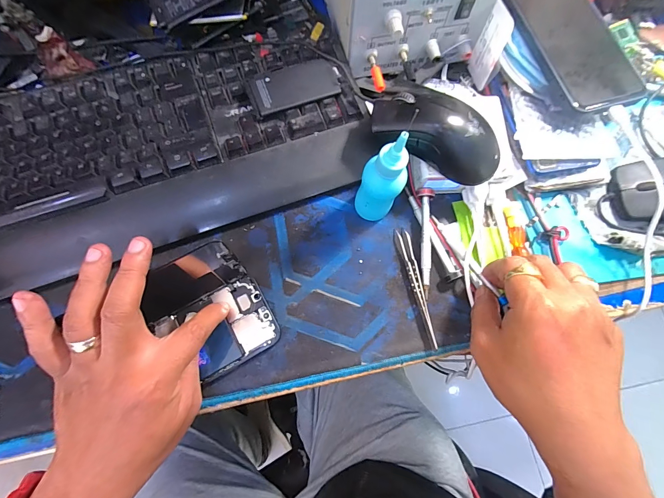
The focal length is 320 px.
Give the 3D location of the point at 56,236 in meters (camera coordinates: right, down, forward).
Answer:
(-0.253, -0.011, 0.292)

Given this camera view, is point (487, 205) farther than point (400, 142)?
Yes

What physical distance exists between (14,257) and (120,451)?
0.210 m

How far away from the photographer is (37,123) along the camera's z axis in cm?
29.6

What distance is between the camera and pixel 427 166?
0.963 feet

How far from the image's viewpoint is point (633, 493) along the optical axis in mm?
194

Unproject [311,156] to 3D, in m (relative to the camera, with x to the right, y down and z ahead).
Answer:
(-0.020, -0.090, 0.308)

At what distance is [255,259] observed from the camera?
0.302 m

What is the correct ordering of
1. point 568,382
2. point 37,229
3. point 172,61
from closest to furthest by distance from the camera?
point 568,382
point 37,229
point 172,61

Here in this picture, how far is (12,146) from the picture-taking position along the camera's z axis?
28.9cm

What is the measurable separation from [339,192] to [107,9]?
0.339 metres

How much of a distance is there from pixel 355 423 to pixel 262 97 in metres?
0.460

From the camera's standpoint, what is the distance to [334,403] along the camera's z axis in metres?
0.513

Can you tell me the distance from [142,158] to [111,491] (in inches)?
10.13

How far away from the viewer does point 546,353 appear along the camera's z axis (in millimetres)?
203

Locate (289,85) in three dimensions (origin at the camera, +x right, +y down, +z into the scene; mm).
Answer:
(-42, -160, 311)

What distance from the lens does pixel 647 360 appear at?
116.5cm

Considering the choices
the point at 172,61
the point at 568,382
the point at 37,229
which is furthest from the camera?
the point at 172,61

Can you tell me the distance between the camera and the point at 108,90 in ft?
1.010

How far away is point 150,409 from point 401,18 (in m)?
0.378

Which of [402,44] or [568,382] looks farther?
[402,44]

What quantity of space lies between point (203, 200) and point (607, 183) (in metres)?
0.405

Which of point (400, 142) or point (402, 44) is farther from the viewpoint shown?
point (402, 44)
